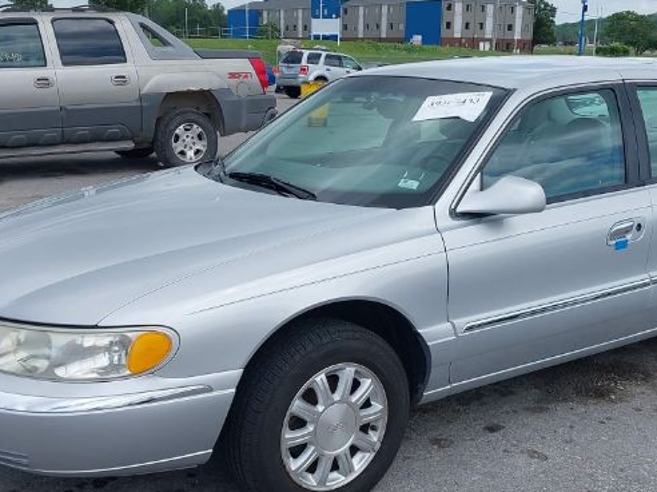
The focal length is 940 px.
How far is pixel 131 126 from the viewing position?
11.4 meters

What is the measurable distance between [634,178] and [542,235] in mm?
714

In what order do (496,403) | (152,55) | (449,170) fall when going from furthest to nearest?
1. (152,55)
2. (496,403)
3. (449,170)

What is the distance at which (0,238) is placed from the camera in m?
3.78

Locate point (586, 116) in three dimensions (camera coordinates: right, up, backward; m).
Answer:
(1.16, 0.58, -4.25)

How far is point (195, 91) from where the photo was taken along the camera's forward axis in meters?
11.8

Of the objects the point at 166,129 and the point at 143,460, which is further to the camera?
the point at 166,129

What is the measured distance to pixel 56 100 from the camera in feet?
35.5

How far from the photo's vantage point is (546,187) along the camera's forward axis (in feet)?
13.1

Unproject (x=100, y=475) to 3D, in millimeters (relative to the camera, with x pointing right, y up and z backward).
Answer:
(-736, -742, -3045)

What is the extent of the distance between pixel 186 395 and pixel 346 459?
0.71 metres

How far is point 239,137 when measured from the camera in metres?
17.7

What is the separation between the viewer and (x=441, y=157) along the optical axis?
3.86 m

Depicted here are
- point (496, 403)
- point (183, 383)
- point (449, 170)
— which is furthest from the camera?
point (496, 403)

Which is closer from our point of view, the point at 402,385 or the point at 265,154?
the point at 402,385

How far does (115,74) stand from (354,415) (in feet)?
28.4

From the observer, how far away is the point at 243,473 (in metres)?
3.22

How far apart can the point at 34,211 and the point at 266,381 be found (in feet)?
5.24

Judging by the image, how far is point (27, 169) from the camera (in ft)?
41.2

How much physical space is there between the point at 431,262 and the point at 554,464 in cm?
105

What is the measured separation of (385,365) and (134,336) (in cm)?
95

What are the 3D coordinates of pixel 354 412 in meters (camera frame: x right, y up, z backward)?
(0.09, -0.60, -3.39)

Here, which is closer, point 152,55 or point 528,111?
point 528,111
